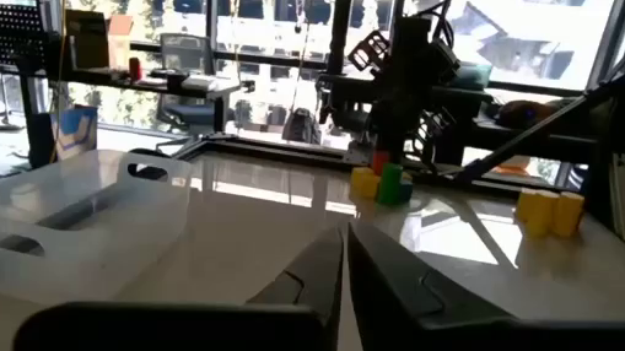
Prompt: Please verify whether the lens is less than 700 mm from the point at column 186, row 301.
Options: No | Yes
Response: Yes

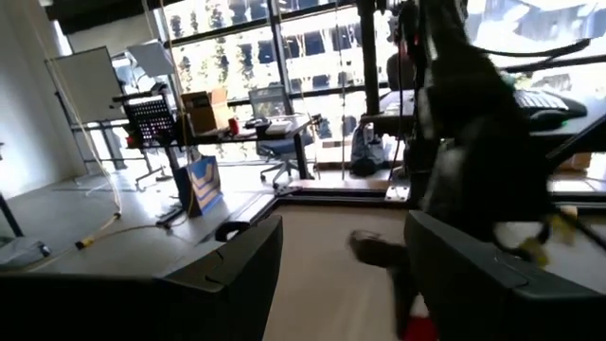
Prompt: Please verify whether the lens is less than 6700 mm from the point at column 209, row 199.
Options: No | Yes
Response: Yes

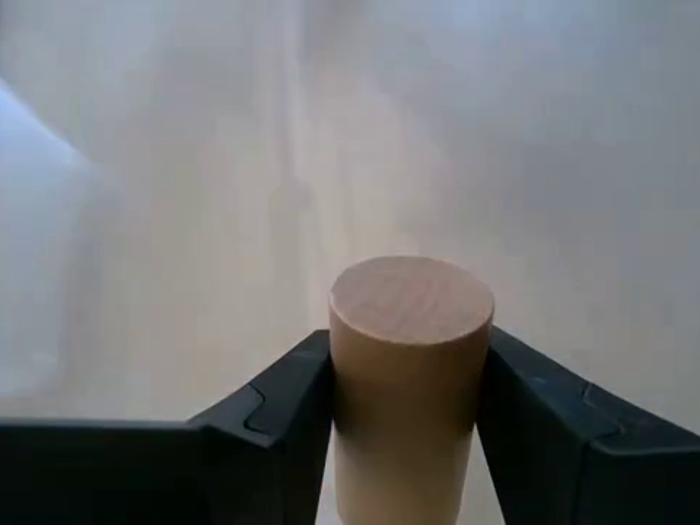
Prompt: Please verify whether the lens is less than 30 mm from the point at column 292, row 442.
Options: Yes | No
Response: No

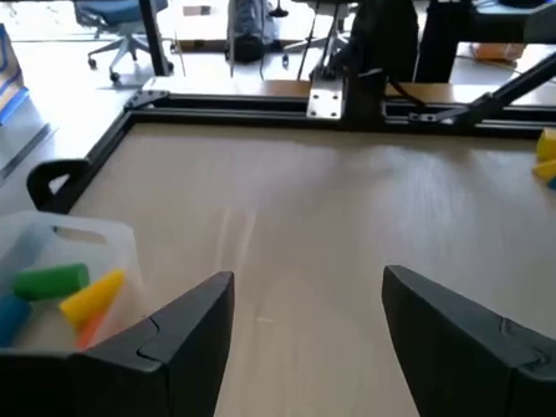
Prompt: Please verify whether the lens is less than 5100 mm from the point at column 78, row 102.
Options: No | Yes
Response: Yes

